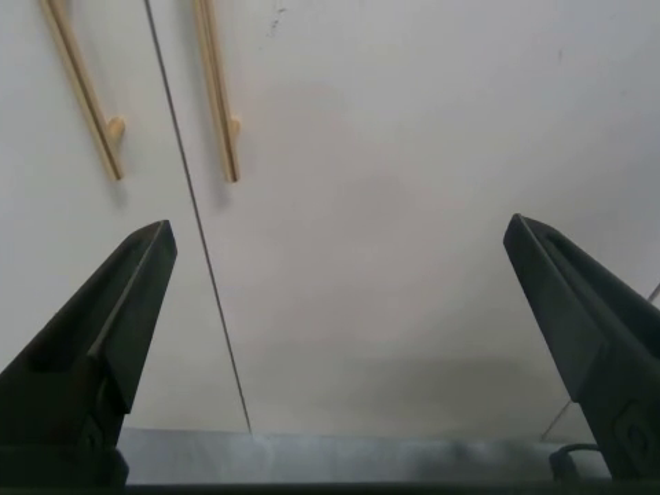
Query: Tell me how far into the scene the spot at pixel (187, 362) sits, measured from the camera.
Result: About 47.4 centimeters.
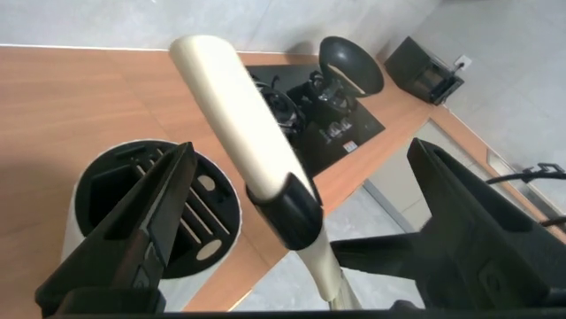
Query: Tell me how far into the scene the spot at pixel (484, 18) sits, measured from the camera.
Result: About 158.5 centimeters.
